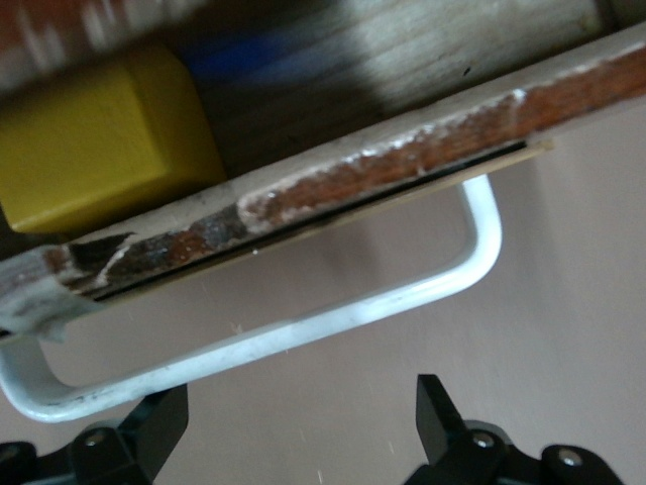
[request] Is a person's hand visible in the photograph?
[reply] No, none is visible.
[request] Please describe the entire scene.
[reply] The view, taken from a gripper's camera, shows what appears to be an open drawer with a worn, chipped front edge and a white bar handle on its pale face. A yellow block and a blurry blue patch are visible inside, on a wooden surface. Two black gripper fingers extend into view at the bottom of the image.
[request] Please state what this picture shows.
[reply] The picture shows a black gripper near the white handle of what appears to be an open drawer containing a yellow block.
[request] Give me the depth of the white U-shaped bar handle seen at (304, 327). I need it in millimetres. Answer in JSON.
[reply] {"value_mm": 140}
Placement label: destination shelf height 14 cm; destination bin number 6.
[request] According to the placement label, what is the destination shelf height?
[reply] The destination shelf height is 14 cm.
